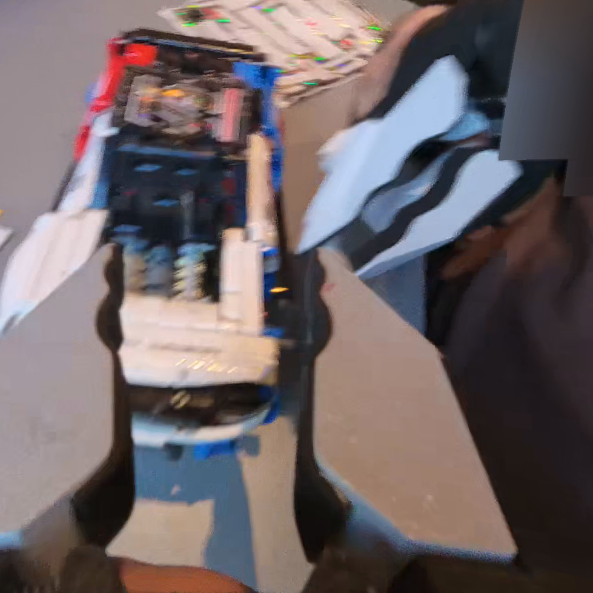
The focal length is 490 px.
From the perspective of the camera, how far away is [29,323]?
3.61 inches

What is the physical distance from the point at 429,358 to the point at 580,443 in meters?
0.189

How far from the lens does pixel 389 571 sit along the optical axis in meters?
0.068

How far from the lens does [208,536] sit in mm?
215

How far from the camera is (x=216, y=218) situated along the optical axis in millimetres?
217

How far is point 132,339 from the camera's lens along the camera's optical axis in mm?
182

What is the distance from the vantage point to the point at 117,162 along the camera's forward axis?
0.191m

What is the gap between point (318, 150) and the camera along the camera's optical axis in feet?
1.262

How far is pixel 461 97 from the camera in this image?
225mm

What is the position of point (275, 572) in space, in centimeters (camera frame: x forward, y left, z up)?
(21.6, 1.1, -12.1)

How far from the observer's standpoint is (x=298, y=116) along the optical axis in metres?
0.401

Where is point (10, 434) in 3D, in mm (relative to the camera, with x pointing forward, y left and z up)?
(70, 45, -22)

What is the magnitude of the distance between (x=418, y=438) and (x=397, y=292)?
251 millimetres

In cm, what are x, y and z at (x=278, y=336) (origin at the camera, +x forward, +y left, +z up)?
(20.2, 0.9, -1.6)
